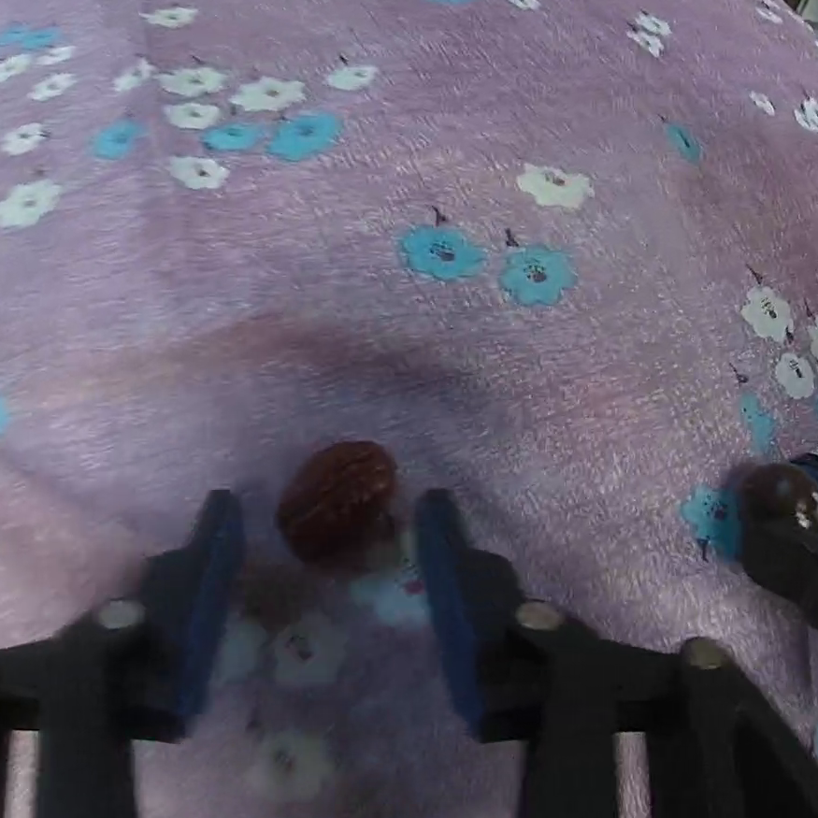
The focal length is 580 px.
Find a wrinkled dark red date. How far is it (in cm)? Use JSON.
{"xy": [332, 511], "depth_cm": 11.8}
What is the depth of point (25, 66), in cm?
22.4
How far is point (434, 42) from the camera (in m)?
0.222
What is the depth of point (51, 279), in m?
0.164
